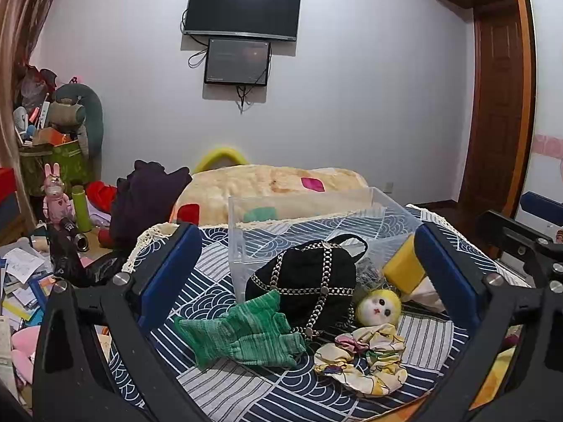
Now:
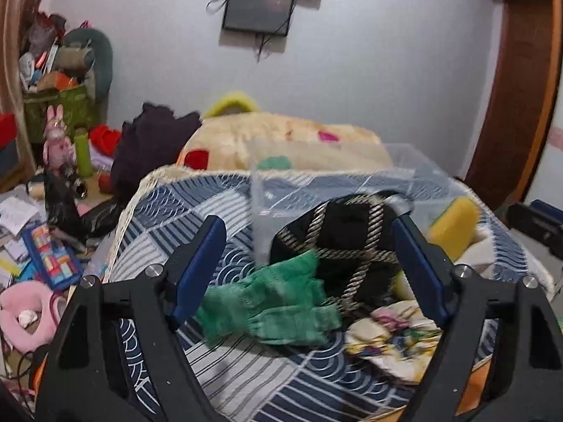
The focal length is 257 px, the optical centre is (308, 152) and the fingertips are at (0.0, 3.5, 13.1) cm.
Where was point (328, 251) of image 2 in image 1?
[288, 290]
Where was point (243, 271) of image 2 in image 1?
[227, 309]
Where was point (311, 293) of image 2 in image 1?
[277, 324]
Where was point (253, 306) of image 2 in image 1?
[230, 334]
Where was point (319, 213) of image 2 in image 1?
[280, 260]
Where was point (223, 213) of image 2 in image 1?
[210, 262]
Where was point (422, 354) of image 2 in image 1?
[380, 371]
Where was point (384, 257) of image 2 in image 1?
[337, 292]
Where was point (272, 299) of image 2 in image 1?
[245, 329]
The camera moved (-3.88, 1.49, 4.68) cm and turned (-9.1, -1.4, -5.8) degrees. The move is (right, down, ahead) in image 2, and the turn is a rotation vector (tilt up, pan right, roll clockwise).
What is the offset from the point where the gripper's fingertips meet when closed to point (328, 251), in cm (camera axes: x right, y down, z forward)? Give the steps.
In image 1: (288, 290)
Lens distortion: too large to triangulate
Estimated depth: about 18.4 cm
Right of the camera: about 1.5 cm
Down from the camera: about 7.6 cm
From the fingertips = (right, down, depth) - fingertips = (1.5, 7.6, 18.4) - (0.0, 3.5, 13.1) = (1.5, 4.1, 5.3) cm
Between the fingers? no
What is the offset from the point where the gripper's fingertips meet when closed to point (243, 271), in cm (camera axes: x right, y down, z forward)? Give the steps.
In image 1: (227, 309)
Lens distortion: too large to triangulate
Estimated depth: about 22.7 cm
Right of the camera: about -6.5 cm
Down from the camera: about 11.7 cm
From the fingertips = (right, down, depth) - fingertips = (-6.5, 11.7, 22.7) - (0.0, 3.5, 13.1) = (-6.5, 8.2, 9.6) cm
Between the fingers? no
